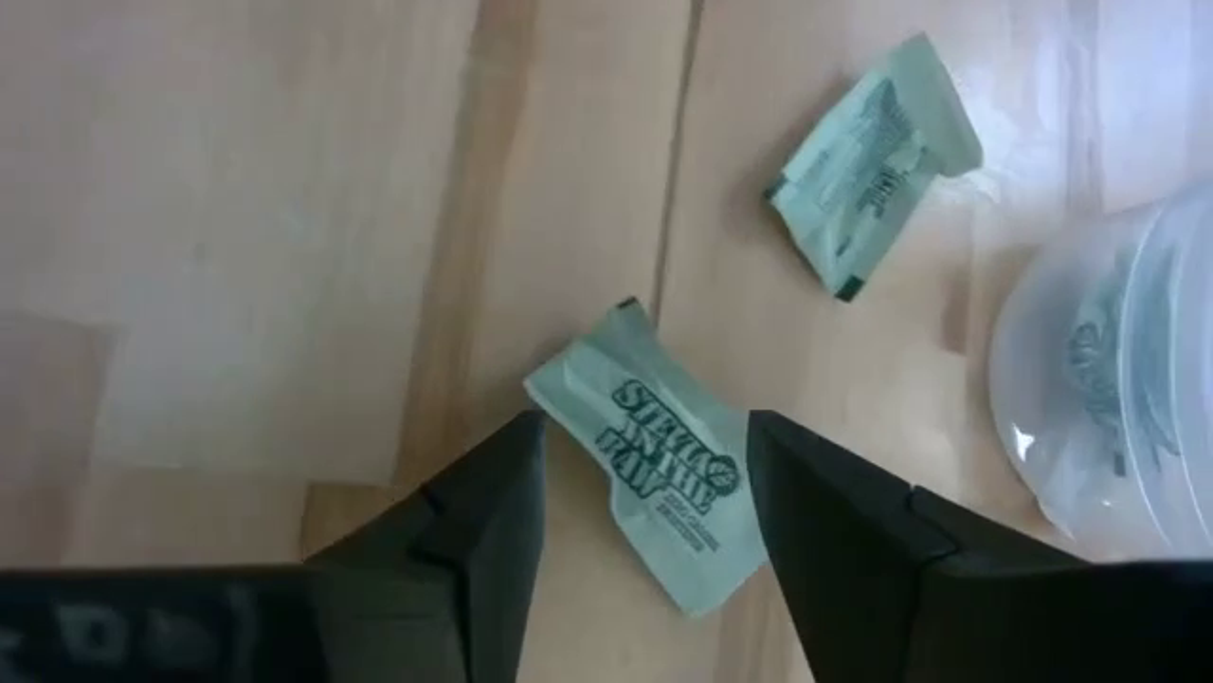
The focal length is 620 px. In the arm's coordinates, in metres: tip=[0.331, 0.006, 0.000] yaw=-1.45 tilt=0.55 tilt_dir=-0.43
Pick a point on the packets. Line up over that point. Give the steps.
Packets: pixel (662, 452)
Spot straight below the gripper: (646, 440)
Offset right in the picture ~ 0.004 m
Offset up in the picture ~ -0.002 m
Picture right, in the arm's axes = (cos(yaw), sin(yaw)) = (cos(-1.45), sin(-1.45)) = (0.121, -0.993)
Picture up, in the arm's axes = (-sin(yaw), cos(yaw)) = (0.993, 0.121)
Move = offset right * picture right + offset up * picture up = 0.004 * (0.121, -0.993) + (-0.002) * (0.993, 0.121) = (-0.002, -0.004) m
Goal = tip + move = (0.331, 0.006) + (-0.002, -0.004) = (0.329, 0.002) m
Distance to move = sqrt((-0.002)**2 + (-0.004)**2) = 0.004 m
Lined up already (within 0.02 m)? 0.004 < 0.02, so yes
